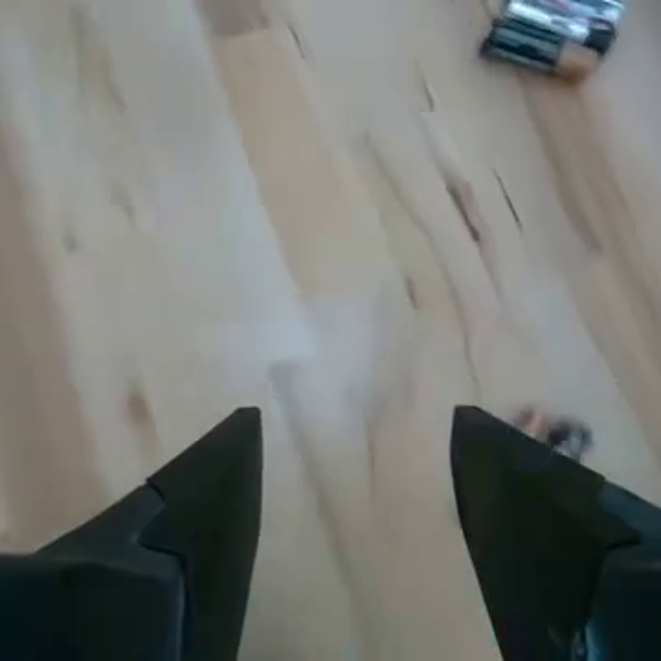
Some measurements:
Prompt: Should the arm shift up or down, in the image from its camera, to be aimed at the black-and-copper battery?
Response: Up.

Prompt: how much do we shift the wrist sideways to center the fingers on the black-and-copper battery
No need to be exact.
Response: 10cm to the right, more or less.

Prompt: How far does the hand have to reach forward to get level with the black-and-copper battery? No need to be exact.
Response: About 19cm, forward only.

